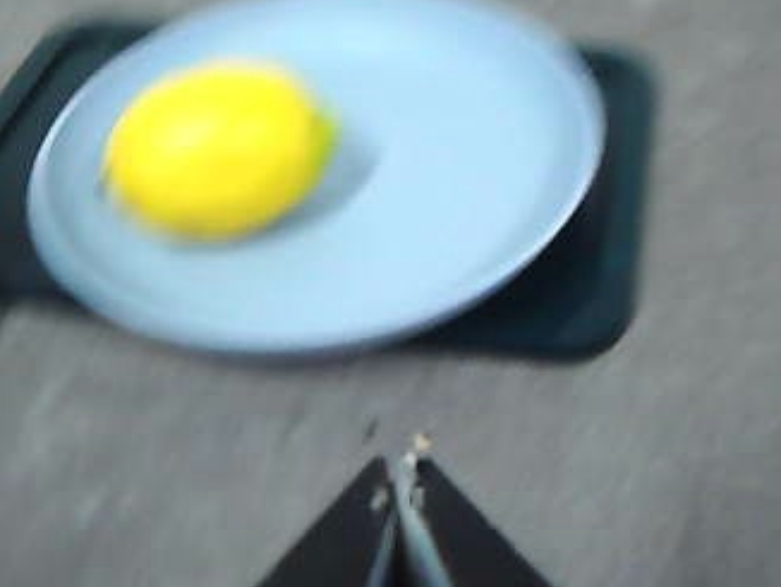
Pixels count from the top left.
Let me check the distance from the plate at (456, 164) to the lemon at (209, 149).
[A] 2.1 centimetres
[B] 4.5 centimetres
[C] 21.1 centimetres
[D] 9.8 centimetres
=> D
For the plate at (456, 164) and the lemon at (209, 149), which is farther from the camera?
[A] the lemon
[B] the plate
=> B
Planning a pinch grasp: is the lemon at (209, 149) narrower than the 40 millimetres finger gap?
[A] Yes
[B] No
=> B
